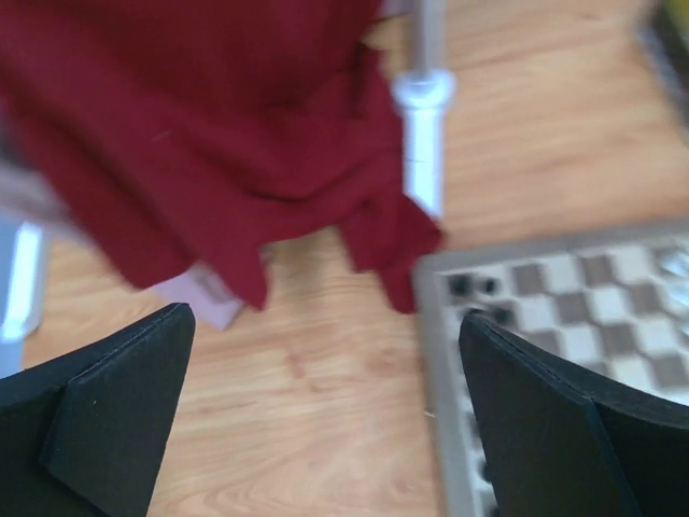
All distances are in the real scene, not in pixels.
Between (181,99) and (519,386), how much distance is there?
30.1 cm

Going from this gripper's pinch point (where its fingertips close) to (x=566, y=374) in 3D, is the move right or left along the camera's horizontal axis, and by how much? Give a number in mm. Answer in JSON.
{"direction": "right", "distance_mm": 51}

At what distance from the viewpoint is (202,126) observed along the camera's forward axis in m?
0.339

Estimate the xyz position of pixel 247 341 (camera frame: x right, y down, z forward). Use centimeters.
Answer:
(-10.1, 8.6, 47.5)

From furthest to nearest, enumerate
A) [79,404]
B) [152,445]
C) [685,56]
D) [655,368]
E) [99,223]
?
[685,56], [655,368], [99,223], [152,445], [79,404]

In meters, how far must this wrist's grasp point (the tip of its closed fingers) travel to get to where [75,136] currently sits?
0.171

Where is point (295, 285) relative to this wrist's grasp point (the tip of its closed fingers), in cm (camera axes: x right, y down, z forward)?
(-4.5, 0.9, 33.8)

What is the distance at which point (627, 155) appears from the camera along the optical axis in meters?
0.472

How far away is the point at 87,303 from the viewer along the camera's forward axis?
20.48 inches

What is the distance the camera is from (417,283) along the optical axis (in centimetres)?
43.8

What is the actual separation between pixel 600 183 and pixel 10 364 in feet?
2.187

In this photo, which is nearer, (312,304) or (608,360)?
(608,360)

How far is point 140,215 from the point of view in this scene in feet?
0.951

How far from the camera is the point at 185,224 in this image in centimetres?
29.1

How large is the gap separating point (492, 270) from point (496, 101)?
0.676 feet

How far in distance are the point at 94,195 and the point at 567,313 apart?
14.80 inches

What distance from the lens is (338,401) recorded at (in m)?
0.441

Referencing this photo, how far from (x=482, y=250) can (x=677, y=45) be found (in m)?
0.280

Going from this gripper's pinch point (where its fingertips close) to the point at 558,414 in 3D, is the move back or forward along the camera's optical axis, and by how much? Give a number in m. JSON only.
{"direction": "back", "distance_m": 0.063}

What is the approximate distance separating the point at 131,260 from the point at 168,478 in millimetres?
252

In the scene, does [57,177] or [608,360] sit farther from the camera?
[608,360]

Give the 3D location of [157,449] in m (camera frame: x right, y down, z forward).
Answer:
(-0.049, 0.050, 0.119)

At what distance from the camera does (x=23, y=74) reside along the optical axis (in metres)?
0.186

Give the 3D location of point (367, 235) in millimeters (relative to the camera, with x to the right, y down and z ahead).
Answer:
(22, -23, 464)

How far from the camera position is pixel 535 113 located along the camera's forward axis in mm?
505

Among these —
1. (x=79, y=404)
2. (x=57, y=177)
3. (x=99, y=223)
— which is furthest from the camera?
(x=99, y=223)

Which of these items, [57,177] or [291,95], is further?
[291,95]
